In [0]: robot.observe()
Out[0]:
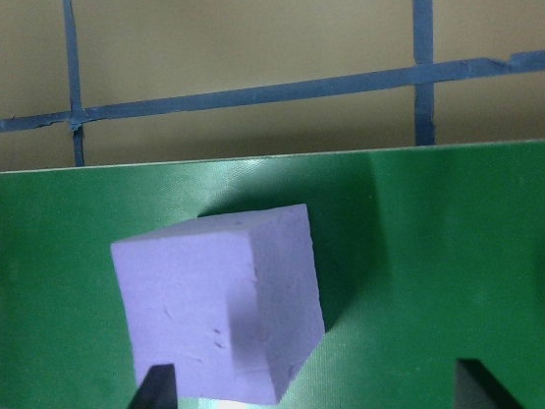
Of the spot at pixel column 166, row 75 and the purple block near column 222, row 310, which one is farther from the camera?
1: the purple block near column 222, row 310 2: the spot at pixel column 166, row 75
2

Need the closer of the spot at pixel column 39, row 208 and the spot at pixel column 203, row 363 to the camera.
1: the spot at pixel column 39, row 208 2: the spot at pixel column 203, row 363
2

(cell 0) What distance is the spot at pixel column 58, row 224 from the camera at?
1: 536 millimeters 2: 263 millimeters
2

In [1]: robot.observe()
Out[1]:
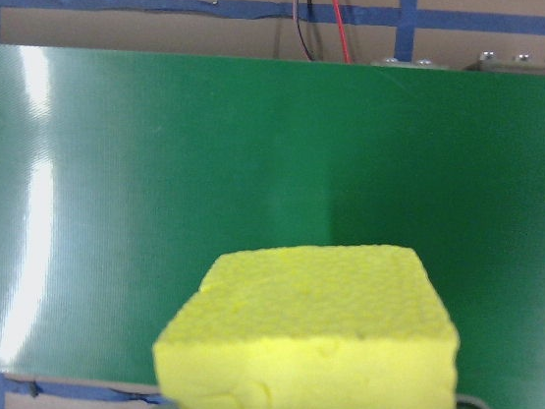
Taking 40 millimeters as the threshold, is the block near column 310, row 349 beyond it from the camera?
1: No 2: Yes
2

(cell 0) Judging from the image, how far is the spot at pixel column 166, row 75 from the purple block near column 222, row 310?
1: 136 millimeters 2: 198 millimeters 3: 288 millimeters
2

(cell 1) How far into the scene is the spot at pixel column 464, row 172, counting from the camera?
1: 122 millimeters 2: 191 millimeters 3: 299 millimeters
2

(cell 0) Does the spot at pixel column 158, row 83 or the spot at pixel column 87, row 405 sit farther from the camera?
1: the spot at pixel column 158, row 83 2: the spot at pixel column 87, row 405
1

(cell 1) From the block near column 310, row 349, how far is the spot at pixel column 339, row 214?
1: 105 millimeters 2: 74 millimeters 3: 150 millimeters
1

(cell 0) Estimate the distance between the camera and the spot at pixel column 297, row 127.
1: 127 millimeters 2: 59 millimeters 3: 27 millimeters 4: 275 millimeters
4

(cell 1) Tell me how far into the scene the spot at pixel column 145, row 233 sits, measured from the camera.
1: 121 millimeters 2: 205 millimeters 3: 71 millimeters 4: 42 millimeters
2

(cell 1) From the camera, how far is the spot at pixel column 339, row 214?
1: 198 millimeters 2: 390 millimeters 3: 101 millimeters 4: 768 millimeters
1

